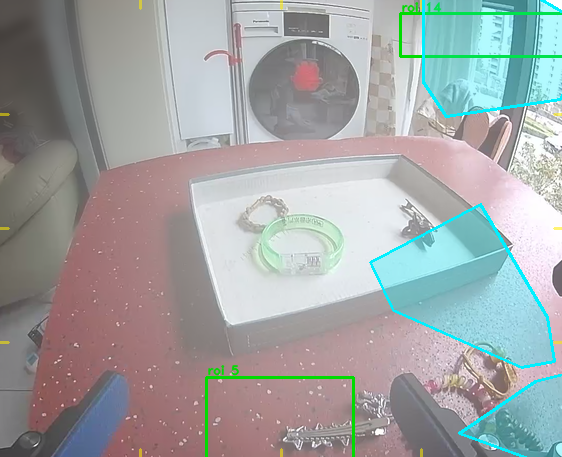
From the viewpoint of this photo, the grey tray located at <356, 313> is 21 cm away.
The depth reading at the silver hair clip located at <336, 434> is 15 cm.
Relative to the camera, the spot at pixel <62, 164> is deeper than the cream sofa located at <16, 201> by 16 cm.
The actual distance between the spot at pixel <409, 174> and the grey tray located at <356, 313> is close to 27 cm.
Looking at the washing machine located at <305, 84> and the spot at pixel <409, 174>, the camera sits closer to the spot at pixel <409, 174>.
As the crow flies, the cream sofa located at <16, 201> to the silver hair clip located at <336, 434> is 91 cm.
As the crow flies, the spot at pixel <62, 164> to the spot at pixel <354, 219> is 89 cm.
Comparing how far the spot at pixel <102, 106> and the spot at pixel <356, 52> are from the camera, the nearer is the spot at pixel <102, 106>.
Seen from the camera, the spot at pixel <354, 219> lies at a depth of 33 cm.
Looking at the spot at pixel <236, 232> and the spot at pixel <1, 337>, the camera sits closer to the spot at pixel <236, 232>.
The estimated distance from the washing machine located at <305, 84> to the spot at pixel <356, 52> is 29 cm.
